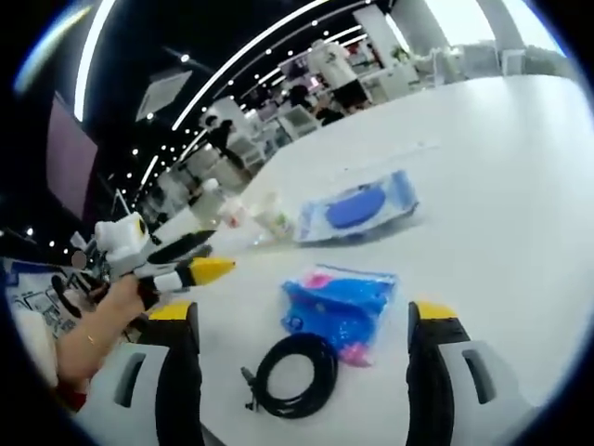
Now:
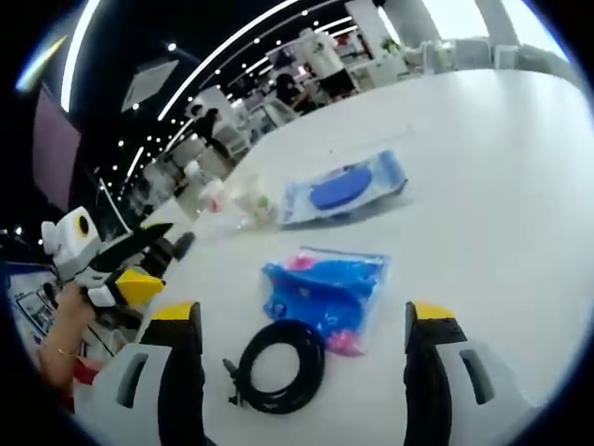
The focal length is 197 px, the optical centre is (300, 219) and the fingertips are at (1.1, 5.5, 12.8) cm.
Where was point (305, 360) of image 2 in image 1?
[319, 369]
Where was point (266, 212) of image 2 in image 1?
[284, 229]
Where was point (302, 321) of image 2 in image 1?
[317, 335]
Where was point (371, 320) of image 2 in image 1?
[381, 334]
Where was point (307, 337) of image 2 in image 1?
[322, 349]
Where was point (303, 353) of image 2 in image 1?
[318, 363]
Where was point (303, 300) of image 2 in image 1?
[319, 315]
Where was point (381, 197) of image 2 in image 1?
[394, 219]
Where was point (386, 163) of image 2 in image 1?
[399, 185]
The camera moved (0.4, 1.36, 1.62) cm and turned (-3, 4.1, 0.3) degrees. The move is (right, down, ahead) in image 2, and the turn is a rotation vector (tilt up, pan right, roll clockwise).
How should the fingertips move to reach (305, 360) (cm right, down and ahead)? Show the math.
In image 1: (319, 369)
Lens distortion: too large to triangulate
Estimated depth ≈ 15.0 cm
Right of the camera ≈ 0.4 cm
Down from the camera ≈ 13.1 cm
Offset = (right, down, depth) - fingertips = (0.4, 13.1, 15.0) - (1.1, 5.5, 12.8) = (-0.7, 7.6, 2.2) cm
Between the fingers? no
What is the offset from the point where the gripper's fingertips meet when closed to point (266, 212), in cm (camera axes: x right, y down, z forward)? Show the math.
In image 1: (284, 229)
Lens distortion: small
With the camera's turn undone = (284, 229) rotated by (3, -4.1, -0.3) degrees = (270, 219)
Shift in y = 219 - 212 = 7 px, too small to triangulate
Estimated depth ≈ 35.2 cm
Right of the camera = (x - centre x) × depth / focal length = (266 - 300) × 35.2 / 197 = -6.1 cm
Down from the camera = (y - centre y) × depth / focal length = (212 - 219) × 35.2 / 197 = -1.3 cm
Offset = (right, down, depth) - fingertips = (-6.1, -1.3, 35.2) - (1.1, 5.5, 12.8) = (-7.2, -6.8, 22.4) cm
Between the fingers? no
